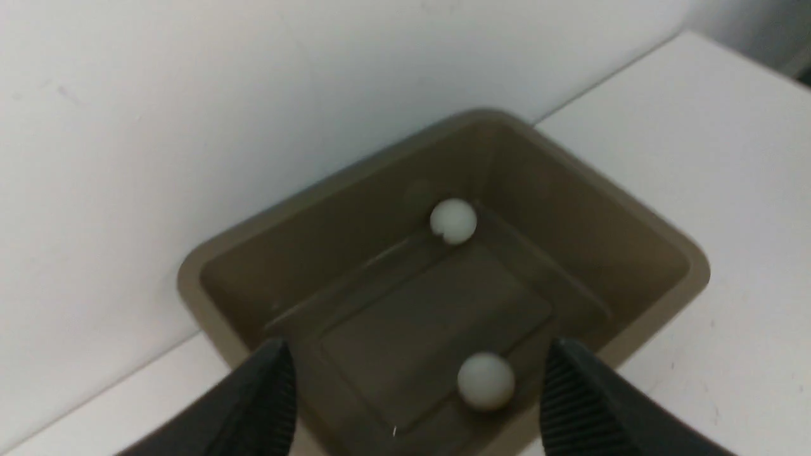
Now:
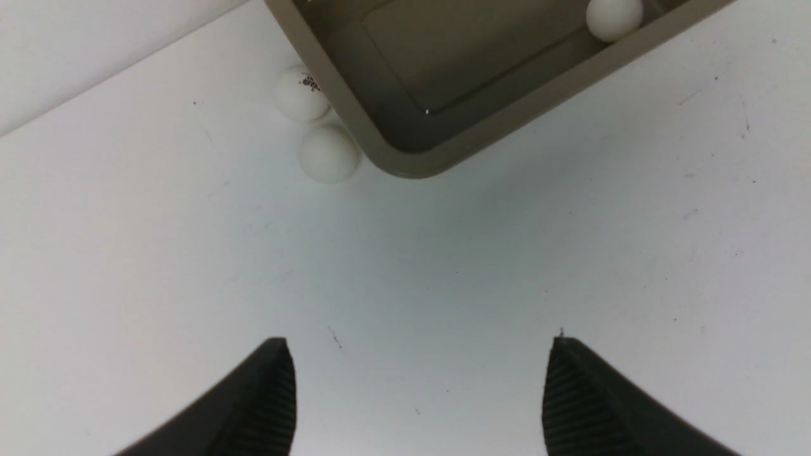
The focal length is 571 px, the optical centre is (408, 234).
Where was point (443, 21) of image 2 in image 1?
[399, 330]
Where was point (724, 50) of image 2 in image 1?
[669, 333]
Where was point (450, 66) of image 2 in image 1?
[412, 376]
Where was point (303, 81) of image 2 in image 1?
hidden
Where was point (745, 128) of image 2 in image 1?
[712, 412]
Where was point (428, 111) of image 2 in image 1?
[396, 430]
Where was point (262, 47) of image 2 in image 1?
[214, 376]
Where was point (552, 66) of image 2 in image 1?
[513, 365]
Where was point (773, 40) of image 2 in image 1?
[710, 318]
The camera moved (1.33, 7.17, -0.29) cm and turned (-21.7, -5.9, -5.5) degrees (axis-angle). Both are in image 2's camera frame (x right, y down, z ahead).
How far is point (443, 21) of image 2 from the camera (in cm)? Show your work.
Match in image 1: (399, 330)
Lens distortion: small
Corrected for the turn = (399, 330) rotated by (21.7, 5.9, 5.5) degrees = (460, 113)
Shift in y = 113 - 21 = 92 px
Pixels from centre = 113 - 234 = -121 px
Depth = (focal length * move down - pixels from centre * move ahead) / shift = (571 * 7.17 - (-121) * (-0.29)) / 92 = (4094.07 - 35.09) / 92 = 4058.98 / 92 = 44.1 cm
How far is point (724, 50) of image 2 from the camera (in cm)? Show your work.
Match in image 1: (669, 333)
Lens distortion: small
Corrected for the turn = (669, 333) rotated by (21.7, 5.9, 5.5) degrees = (743, 143)
Shift in y = 143 - 50 = 93 px
Pixels from centre = 143 - 234 = -91 px
Depth = (focal length * move down - pixels from centre * move ahead) / shift = (571 * 7.17 - (-91) * (-0.29)) / 93 = (4094.07 - 26.39) / 93 = 4067.68 / 93 = 43.7 cm
